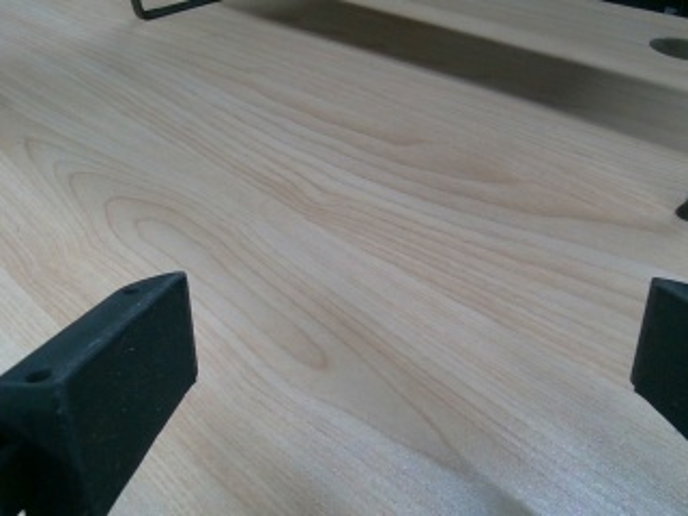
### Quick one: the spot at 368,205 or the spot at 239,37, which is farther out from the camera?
spot at 239,37

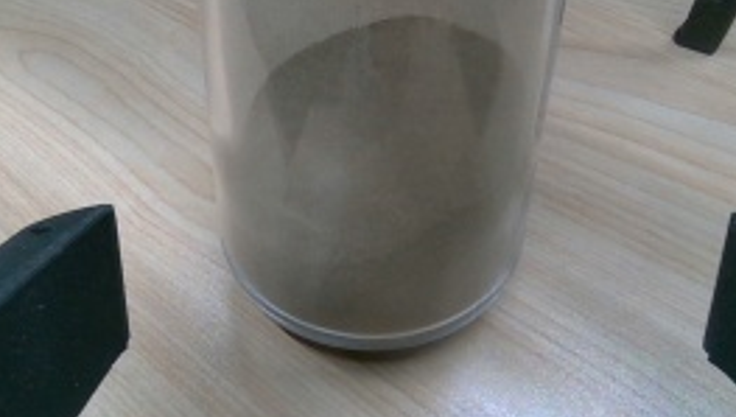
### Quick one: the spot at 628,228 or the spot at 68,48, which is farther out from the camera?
spot at 68,48

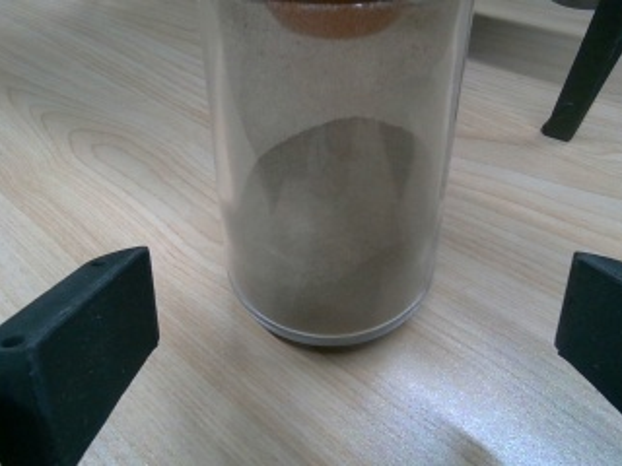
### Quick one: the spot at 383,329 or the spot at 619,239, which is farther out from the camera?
spot at 619,239

